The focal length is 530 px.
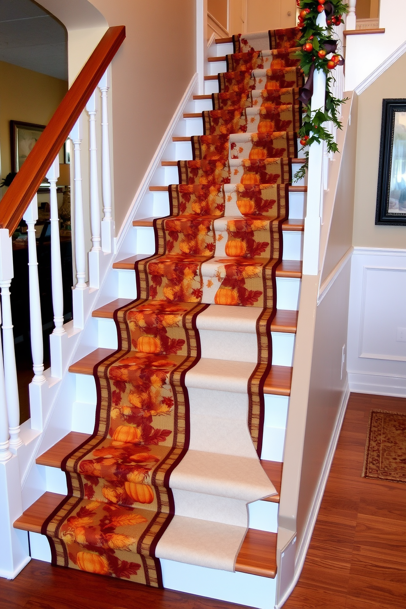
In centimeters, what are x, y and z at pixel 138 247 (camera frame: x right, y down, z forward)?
(-35, -31, 296)

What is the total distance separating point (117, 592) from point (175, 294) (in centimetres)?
130

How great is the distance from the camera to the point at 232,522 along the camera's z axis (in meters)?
1.90

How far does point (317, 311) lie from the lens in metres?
2.09

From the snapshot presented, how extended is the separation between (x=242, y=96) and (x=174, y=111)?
1.65 ft

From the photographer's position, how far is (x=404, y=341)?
3.62 metres

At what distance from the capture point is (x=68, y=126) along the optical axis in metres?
2.14

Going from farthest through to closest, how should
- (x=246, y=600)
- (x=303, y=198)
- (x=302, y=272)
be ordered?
(x=303, y=198) > (x=302, y=272) > (x=246, y=600)

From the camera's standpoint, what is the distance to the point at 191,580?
1.81 metres

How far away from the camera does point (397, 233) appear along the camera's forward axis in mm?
3527

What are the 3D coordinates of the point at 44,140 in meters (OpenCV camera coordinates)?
(-0.60, -0.62, 2.04)

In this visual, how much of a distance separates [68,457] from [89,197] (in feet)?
4.42

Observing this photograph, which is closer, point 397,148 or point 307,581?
point 307,581

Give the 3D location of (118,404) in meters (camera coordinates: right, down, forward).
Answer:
(-0.35, 0.42, 2.23)

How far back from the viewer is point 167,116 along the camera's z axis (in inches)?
135

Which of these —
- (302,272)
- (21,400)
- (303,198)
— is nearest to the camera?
(302,272)

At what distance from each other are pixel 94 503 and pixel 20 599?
0.39 meters

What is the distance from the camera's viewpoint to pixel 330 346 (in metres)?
2.70

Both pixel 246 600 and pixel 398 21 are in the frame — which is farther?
pixel 398 21

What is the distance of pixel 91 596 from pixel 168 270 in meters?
1.41

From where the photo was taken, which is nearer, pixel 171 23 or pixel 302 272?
pixel 302 272

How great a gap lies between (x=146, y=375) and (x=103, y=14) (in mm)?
1706

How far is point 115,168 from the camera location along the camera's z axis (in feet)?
8.88
